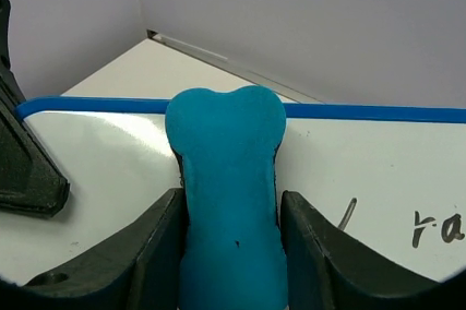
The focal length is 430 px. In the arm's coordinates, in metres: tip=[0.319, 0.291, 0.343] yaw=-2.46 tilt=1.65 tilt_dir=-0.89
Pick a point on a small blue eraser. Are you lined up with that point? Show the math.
Small blue eraser: pixel (226, 135)
Where the gripper would land if lowered straight down: (226, 193)
Gap right in the image: about 0.002 m
Gap up in the image: about 0.001 m
Image right, in the arm's axes = (cos(yaw), sin(yaw)) = (cos(-2.46), sin(-2.46)) = (-0.777, -0.630)
Image up, in the arm's axes = (-sin(yaw), cos(yaw)) = (0.630, -0.777)
Move = gap right * image right + gap up * image up = 0.002 * (-0.777, -0.630) + 0.001 * (0.630, -0.777) = (-0.001, -0.002) m
New position = tip + move = (0.319, 0.291) + (-0.001, -0.002) = (0.318, 0.289) m
Length of the move = sqrt((-0.001)^2 + (-0.002)^2) = 0.002 m
Lined up (within 0.02 m)? 0.002 < 0.02, so yes
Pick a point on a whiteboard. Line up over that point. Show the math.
Whiteboard: pixel (446, 179)
Where the gripper would land if lowered straight down: (226, 193)
Gap right in the image: about 0.087 m
Gap up in the image: about 0.017 m
Image right, in the arm's axes = (cos(yaw), sin(yaw)) = (cos(-2.46), sin(-2.46)) = (-0.777, -0.630)
Image up, in the arm's axes = (-sin(yaw), cos(yaw)) = (0.630, -0.777)
Move = gap right * image right + gap up * image up = 0.087 * (-0.777, -0.630) + 0.017 * (0.630, -0.777) = (-0.057, -0.068) m
New position = tip + move = (0.319, 0.291) + (-0.057, -0.068) = (0.262, 0.223) m
Length of the move = sqrt((-0.057)^2 + (-0.068)^2) = 0.089 m
Lined up to begin with (within 0.02 m)? 0.089 >= 0.02, so no
